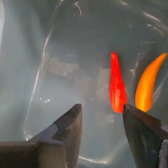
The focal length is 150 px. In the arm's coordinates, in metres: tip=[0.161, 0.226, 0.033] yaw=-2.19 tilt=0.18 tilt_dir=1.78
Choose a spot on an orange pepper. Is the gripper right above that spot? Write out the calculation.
Orange pepper: at (148, 81)
Where the gripper would land: (106, 86)
Offset right in the picture ≈ 0.035 m
Offset up in the picture ≈ 0.011 m
Picture right, in the arm's axes = (cos(yaw), sin(yaw)) = (cos(-2.19), sin(-2.19)) = (-0.580, -0.814)
Picture up, in the arm's axes = (-sin(yaw), cos(yaw)) = (0.814, -0.580)
Move = offset right · picture right + offset up · picture up = 0.035 · (-0.580, -0.814) + 0.011 · (0.814, -0.580) = (-0.011, -0.035) m
Goal = tip + move = (0.161, 0.226) + (-0.011, -0.035) = (0.150, 0.191) m
Distance to move = √((-0.011)² + (-0.035)²) = 0.037 m
Lined up (within 0.02 m)? 0.037 ≥ 0.02, so no
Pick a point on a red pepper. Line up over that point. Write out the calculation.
Red pepper: at (116, 88)
Where the gripper would land: (106, 86)
Offset right in the picture ≈ 0.008 m
Offset up in the picture ≈ 0.004 m
Picture right, in the arm's axes = (cos(yaw), sin(yaw)) = (cos(-2.19), sin(-2.19)) = (-0.580, -0.814)
Picture up, in the arm's axes = (-sin(yaw), cos(yaw)) = (0.814, -0.580)
Move = offset right · picture right + offset up · picture up = 0.008 · (-0.580, -0.814) + 0.004 · (0.814, -0.580) = (-0.001, -0.009) m
Goal = tip + move = (0.161, 0.226) + (-0.001, -0.009) = (0.160, 0.217) m
Distance to move = √((-0.001)² + (-0.009)²) = 0.009 m
Lined up to begin with (within 0.02 m)? 0.009 < 0.02, so yes
